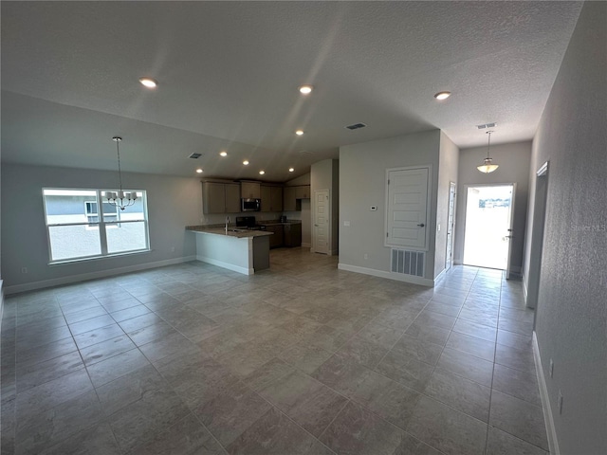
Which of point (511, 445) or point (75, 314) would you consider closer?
point (511, 445)

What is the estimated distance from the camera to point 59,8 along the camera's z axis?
5.49 ft

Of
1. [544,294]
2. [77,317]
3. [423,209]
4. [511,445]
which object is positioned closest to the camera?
[511,445]

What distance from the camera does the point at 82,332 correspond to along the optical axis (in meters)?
3.24

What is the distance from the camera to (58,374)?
2.42 metres

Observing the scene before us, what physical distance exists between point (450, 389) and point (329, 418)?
1.12 meters

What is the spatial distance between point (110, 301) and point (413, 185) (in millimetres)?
5884

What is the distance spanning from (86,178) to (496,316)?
821cm

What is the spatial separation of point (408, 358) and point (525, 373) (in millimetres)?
1043

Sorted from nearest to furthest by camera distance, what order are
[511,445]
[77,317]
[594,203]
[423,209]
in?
[594,203] → [511,445] → [77,317] → [423,209]

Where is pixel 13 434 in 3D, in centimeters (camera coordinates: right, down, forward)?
(-207, 148, 177)

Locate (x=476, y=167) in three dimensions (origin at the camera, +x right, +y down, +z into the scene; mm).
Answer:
(4166, -1449, 5957)

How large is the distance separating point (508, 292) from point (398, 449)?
4219mm

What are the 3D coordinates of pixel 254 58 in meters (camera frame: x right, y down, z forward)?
(-0.44, -1.54, 2.25)

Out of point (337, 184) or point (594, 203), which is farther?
point (337, 184)

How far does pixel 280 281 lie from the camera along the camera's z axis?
17.2ft

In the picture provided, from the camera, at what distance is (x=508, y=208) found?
5.79 m

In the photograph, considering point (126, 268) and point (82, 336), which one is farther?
point (126, 268)

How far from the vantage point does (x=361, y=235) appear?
5672 mm

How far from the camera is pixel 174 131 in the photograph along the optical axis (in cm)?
455

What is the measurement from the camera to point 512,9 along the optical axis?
5.43 feet

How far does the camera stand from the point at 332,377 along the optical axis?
2.31m

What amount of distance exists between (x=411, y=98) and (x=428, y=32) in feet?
4.16
